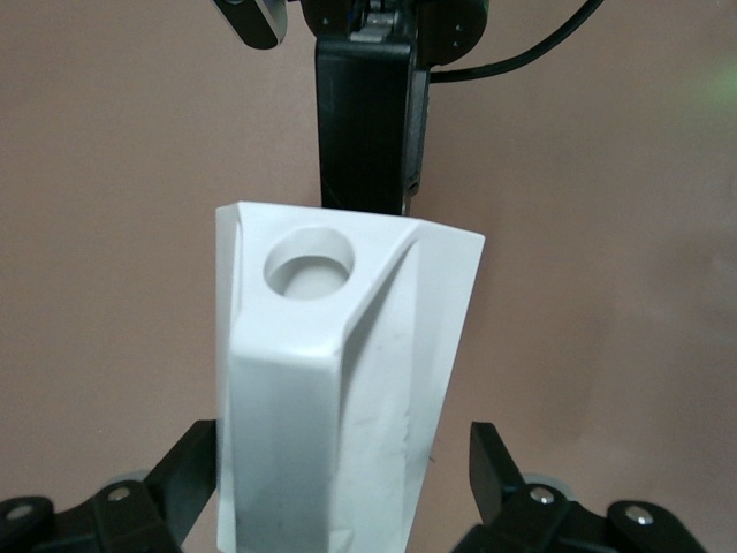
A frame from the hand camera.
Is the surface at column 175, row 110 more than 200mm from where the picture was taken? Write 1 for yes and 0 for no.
1
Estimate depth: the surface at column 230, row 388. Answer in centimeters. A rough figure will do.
11cm
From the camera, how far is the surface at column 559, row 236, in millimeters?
523mm
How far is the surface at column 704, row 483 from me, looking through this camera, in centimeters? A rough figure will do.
55cm
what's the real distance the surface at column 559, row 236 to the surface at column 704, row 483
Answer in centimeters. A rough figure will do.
36cm
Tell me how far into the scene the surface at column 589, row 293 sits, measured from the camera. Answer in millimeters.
527mm
